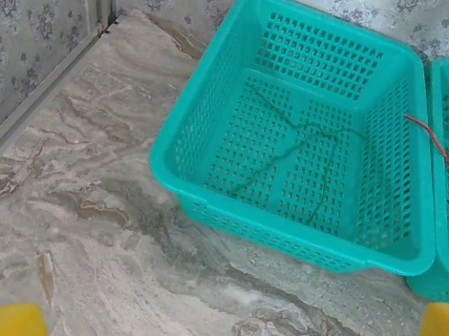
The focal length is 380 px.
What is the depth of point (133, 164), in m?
0.437
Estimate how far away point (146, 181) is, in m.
0.427
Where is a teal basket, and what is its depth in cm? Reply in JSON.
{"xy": [286, 149], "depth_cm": 49.5}
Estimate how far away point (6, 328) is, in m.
0.080
